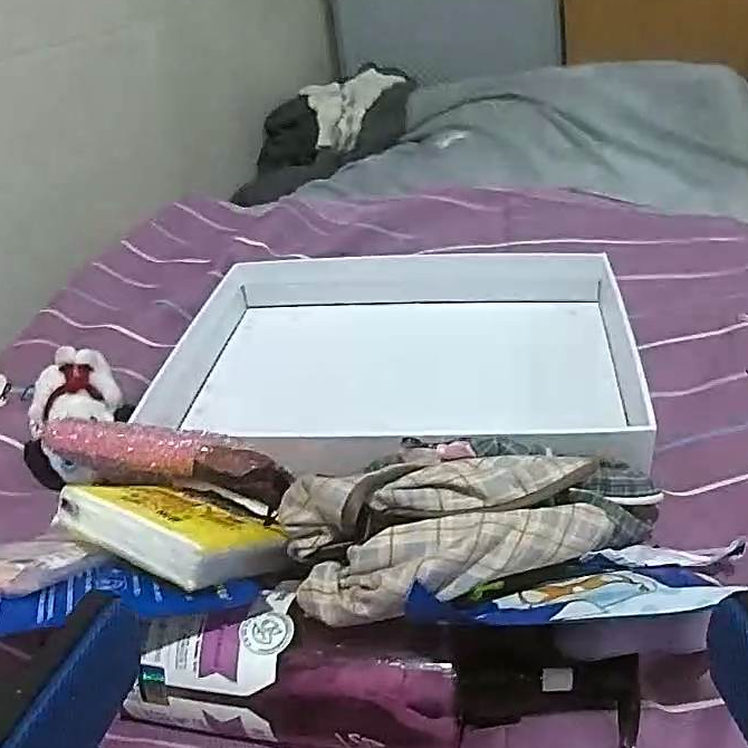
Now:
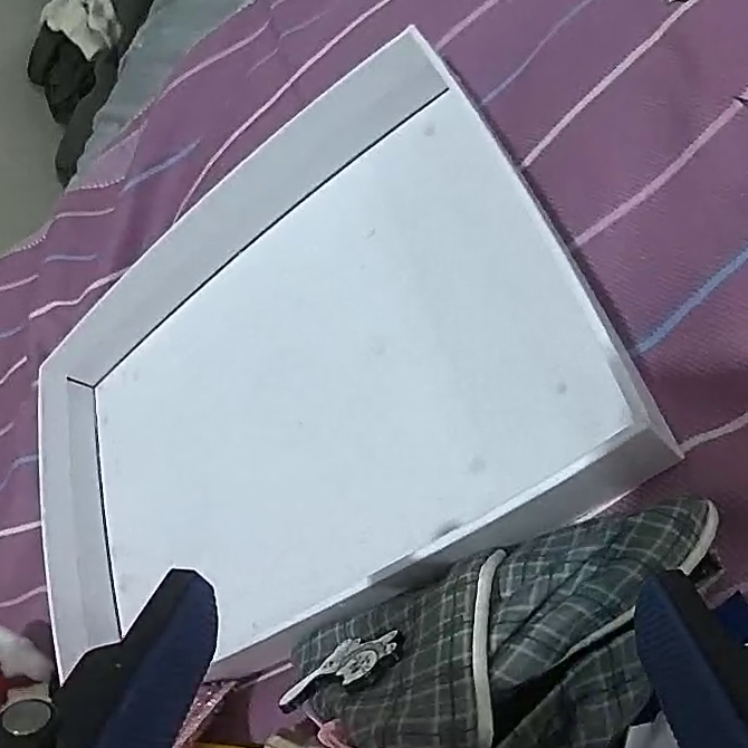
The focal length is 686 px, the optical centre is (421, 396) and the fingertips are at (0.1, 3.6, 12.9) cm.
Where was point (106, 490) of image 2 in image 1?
[224, 356]
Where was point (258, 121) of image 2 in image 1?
[475, 248]
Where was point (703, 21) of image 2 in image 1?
out of view
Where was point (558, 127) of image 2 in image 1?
[652, 345]
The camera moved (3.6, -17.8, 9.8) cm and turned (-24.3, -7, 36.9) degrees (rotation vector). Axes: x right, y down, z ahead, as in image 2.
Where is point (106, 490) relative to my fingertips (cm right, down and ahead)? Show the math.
Same point in image 1: (224, 356)
Lens distortion: large, but it mostly cancels out here
With the camera's turn undone = (224, 356) rotated by (24.3, 7, -36.9) degrees = (218, 179)
Shift in y = 179 - 490 = -311 px
Pixels from centre = 179 - 396 = -217 px
Depth = (focal length * move down - pixels from centre * move ahead) / shift = (686 * (-17.8) - (-217) * 9.8) / (-311) = (-12210.8 - (-2126.6)) / (-311) = -10084.2 / (-311) = 32.4 cm
Right of the camera ~ -16.2 cm
Down from the camera ~ 4.8 cm
Offset = (right, down, depth) - fingertips = (-16.2, 4.8, 32.4) - (0.1, 3.6, 12.9) = (-16.3, 1.2, 19.5) cm
If I closed now, would that point be between the fingertips? no
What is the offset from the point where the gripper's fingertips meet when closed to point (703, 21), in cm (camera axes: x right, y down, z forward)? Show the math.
Same point in image 1: out of view, so can't triangulate
Depth by eye ~ 19.5 cm
Right of the camera ~ 9.7 cm
Down from the camera ~ -12.9 cm
Offset = (right, down, depth) - fingertips = (9.7, -12.9, 19.5) - (0.1, 3.6, 12.9) = (9.6, -16.5, 6.6) cm
If I closed now, would that point be between the fingertips? no
